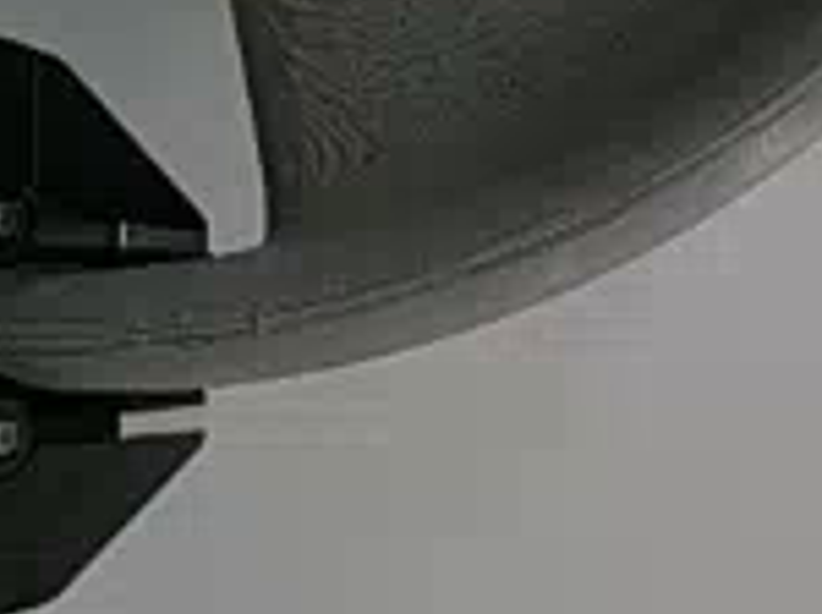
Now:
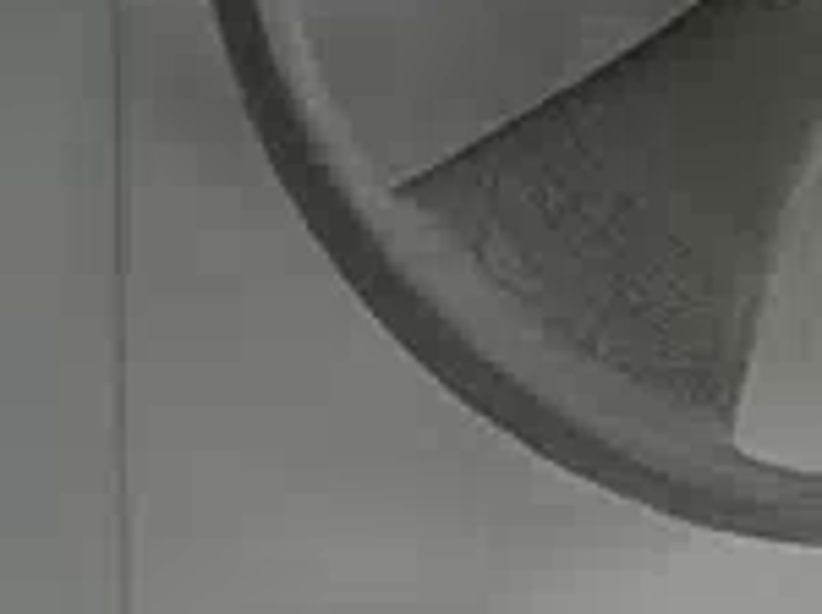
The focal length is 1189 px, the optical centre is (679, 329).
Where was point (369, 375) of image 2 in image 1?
out of view
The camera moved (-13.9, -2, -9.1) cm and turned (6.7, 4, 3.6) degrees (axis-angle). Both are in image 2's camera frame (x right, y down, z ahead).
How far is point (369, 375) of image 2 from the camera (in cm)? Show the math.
In image 1: out of view, so can't triangulate
Estimated depth ≈ 34.5 cm
